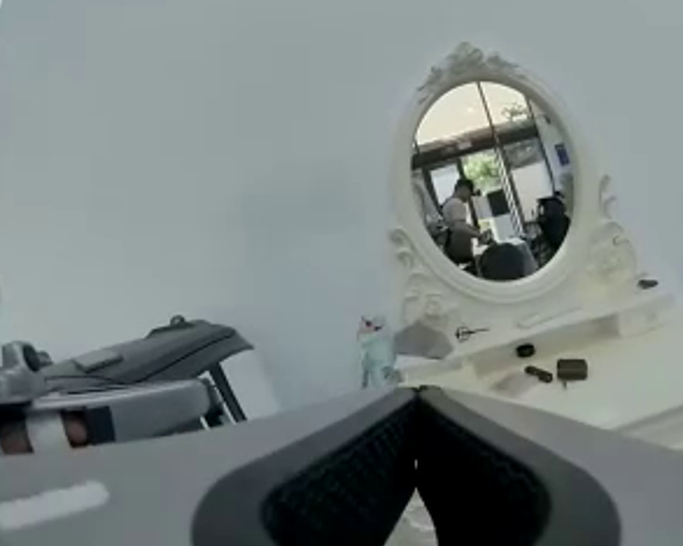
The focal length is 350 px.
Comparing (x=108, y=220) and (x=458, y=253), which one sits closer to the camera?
(x=458, y=253)

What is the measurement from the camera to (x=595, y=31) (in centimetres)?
68.7

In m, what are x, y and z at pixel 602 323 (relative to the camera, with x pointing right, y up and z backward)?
(0.648, -0.149, -0.744)

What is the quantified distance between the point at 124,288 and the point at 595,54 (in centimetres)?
171.0

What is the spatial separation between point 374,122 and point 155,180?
762mm

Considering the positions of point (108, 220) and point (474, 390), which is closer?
point (474, 390)

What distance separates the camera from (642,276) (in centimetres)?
75.3

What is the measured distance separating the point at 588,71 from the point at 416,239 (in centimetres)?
68.9

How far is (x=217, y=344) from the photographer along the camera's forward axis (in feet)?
2.58

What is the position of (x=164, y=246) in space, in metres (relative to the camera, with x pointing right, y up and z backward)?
(-0.591, 0.077, -1.163)

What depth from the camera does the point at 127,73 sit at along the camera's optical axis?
1.13 m

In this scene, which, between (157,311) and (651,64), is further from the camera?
(157,311)

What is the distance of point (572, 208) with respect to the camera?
2.702ft

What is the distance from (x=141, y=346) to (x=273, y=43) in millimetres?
893

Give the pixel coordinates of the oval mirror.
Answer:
[486, 176]

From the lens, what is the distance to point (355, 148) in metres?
0.93

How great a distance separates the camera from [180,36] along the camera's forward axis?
3.434ft

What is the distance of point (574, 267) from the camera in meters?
0.81
